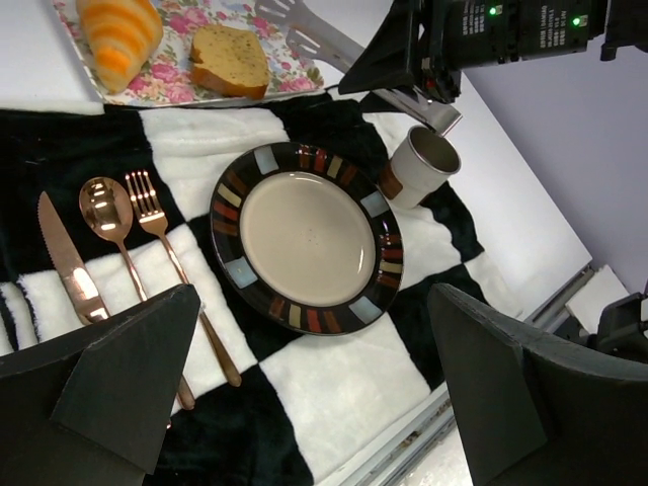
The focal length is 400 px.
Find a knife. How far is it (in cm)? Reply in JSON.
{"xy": [91, 309], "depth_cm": 30.2}
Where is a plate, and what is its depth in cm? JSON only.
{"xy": [307, 235], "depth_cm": 42.7}
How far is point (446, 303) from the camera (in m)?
0.127
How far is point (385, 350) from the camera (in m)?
0.413
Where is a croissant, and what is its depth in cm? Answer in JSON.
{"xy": [123, 29], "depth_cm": 39.6}
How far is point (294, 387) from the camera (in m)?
0.352
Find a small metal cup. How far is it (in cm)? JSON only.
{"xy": [421, 151], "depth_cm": 49.8}
